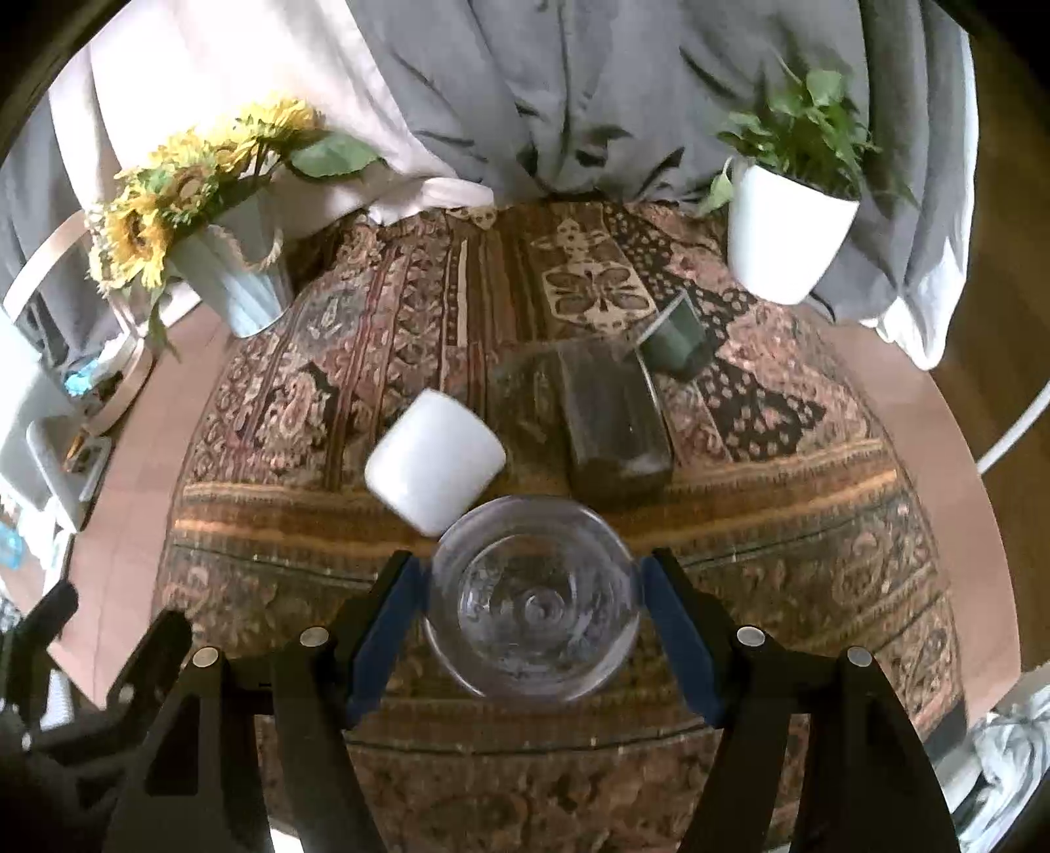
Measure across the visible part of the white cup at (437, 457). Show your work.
Physical size ≈ 6.9 cm
Edge pixels: (393, 510), (474, 415)
Size in the image = √((474 − 393)² + (510 − 415)²) = 125 px
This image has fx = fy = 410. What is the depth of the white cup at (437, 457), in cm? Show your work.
Distance from the camera = focal length × physical size / size in the image = 410 × 6.9 / 125 = 22.6 cm
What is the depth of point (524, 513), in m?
0.118
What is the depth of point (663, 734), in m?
0.173
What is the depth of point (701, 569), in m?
0.226
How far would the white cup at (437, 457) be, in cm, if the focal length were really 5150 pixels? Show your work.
Distance from the camera = focal length × physical size / size in the image = 5150 × 6.9 / 125 = 284.3 cm
